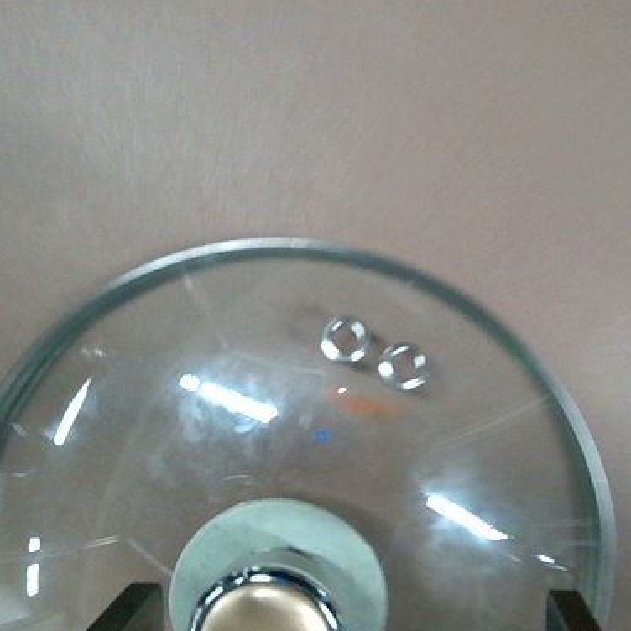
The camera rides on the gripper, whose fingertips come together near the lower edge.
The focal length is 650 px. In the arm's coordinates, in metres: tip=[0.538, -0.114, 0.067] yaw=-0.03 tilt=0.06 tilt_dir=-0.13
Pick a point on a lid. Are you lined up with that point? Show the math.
Lid: pixel (282, 514)
Where the gripper would land: (356, 554)
Error right in the picture ≈ -0.023 m
Error up in the picture ≈ 0.013 m
Picture right, in the arm's axes = (cos(yaw), sin(yaw)) = (cos(-0.03), sin(-0.03)) = (1.000, -0.030)
Picture up, in the arm's axes = (-sin(yaw), cos(yaw)) = (0.030, 1.000)
Move = error right * picture right + error up * picture up = -0.023 * (1.000, -0.030) + 0.013 * (0.030, 1.000) = (-0.023, 0.014) m
Goal = tip + move = (0.538, -0.114) + (-0.023, 0.014) = (0.515, -0.100) m
Length of the move = sqrt((-0.023)^2 + 0.014^2) = 0.027 m
Lined up (within 0.02 m)? 0.027 >= 0.02, so no
